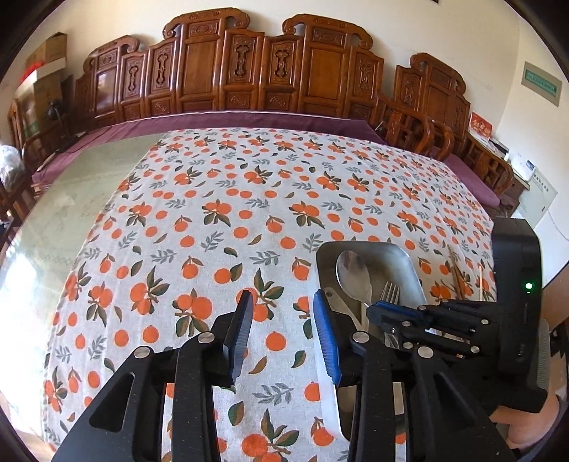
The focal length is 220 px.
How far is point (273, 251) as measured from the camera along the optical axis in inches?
11.34

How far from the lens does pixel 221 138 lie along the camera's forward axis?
0.506m

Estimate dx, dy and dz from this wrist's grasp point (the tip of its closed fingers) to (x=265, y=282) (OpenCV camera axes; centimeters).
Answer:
(-2.2, 1.3, 12.5)

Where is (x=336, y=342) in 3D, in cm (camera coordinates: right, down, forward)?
(2.0, 3.8, 7.5)

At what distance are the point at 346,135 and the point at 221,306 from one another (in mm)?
950

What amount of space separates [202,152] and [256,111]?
2.466 feet

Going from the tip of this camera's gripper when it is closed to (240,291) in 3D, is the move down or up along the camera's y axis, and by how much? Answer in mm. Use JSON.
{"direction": "down", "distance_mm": 22}

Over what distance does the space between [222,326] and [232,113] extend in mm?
1152

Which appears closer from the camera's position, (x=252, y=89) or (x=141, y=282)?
(x=141, y=282)

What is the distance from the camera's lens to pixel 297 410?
0.164 metres

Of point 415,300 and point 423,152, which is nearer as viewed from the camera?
point 415,300

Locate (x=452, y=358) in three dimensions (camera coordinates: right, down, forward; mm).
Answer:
(106, 74, 93)

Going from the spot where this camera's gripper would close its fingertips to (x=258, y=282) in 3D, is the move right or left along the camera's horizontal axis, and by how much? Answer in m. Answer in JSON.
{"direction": "left", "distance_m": 0.030}

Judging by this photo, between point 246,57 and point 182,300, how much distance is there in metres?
1.248

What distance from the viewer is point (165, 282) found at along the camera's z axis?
0.779ft

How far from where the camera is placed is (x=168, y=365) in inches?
2.46

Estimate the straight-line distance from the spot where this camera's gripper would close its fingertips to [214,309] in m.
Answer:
0.128

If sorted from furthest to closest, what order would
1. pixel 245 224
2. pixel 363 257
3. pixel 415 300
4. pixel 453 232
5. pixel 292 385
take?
pixel 453 232
pixel 245 224
pixel 363 257
pixel 415 300
pixel 292 385

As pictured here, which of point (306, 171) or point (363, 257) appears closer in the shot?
point (363, 257)

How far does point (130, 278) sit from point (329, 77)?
128.3 cm

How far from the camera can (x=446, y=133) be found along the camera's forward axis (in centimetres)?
65.1

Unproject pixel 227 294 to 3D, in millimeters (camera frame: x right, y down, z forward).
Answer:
(-65, 61, 240)

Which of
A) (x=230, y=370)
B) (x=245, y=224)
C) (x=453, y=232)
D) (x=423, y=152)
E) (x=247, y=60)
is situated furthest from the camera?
(x=247, y=60)

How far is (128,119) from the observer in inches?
38.16

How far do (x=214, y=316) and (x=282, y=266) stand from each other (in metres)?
0.105

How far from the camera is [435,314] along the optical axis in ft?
0.481

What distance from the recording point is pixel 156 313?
0.210 meters
